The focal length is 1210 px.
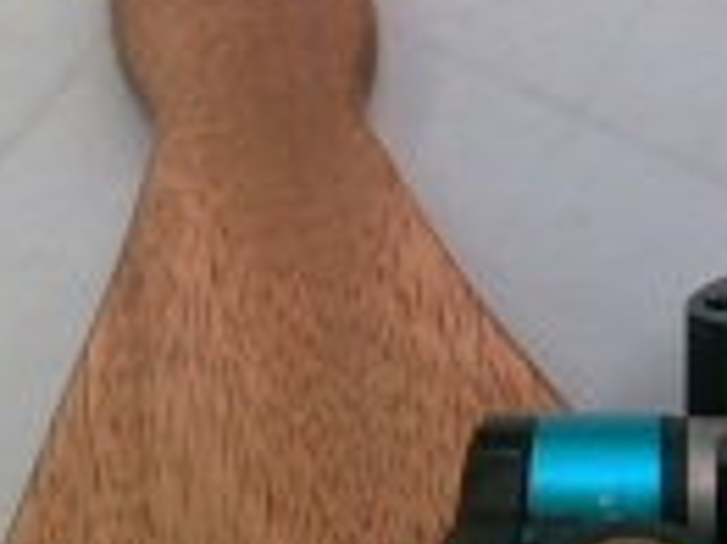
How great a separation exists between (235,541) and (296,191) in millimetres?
35

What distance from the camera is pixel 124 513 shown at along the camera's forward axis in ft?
0.37

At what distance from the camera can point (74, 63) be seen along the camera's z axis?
13.8 centimetres

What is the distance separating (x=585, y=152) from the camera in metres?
0.12

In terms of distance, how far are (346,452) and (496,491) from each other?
0.03m

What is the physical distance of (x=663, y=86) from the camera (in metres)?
0.13

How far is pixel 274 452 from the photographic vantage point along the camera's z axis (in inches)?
4.43

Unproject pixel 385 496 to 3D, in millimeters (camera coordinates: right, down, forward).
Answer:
(2, 18, 98)

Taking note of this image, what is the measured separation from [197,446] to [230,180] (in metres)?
0.03

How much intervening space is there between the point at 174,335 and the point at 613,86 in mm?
51

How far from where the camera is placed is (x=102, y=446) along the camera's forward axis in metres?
0.12

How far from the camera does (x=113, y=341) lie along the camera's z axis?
120mm

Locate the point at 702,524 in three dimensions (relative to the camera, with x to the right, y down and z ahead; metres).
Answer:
(0.021, 0.016, 0.073)

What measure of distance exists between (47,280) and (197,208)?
0.052ft

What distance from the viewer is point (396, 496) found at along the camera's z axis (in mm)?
97

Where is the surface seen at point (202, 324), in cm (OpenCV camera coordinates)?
(-1.4, 0.5, 11.9)

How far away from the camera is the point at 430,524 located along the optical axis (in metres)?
0.10

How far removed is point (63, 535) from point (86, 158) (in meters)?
0.04
